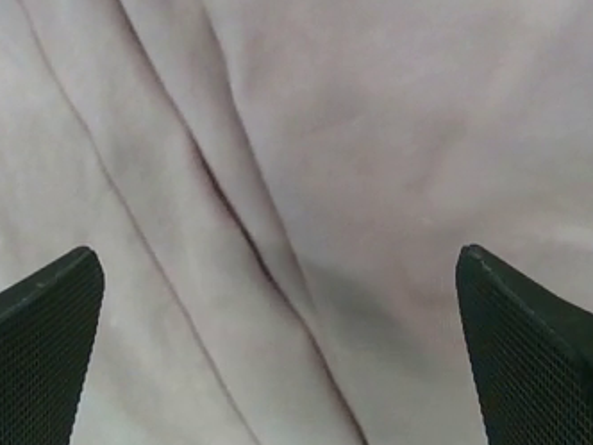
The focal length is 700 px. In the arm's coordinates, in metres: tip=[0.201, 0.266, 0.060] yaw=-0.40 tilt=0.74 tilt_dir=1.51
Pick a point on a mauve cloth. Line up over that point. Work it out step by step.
Mauve cloth: pixel (311, 15)
Spot straight below the gripper: (330, 212)
Offset right in the picture ≈ -0.004 m
Offset up in the picture ≈ 0.054 m
Picture right, in the arm's axes = (cos(yaw), sin(yaw)) = (cos(-0.40), sin(-0.40)) = (0.921, -0.389)
Picture up, in the arm's axes = (-sin(yaw), cos(yaw)) = (0.389, 0.921)
Move = offset right × picture right + offset up × picture up = -0.004 × (0.921, -0.389) + 0.054 × (0.389, 0.921) = (0.017, 0.051) m
Goal = tip + move = (0.201, 0.266) + (0.017, 0.051) = (0.218, 0.317) m
Length of the move = √(0.017² + 0.051²) = 0.054 m
Lined up to begin with (within 0.02 m)? 0.054 ≥ 0.02, so no
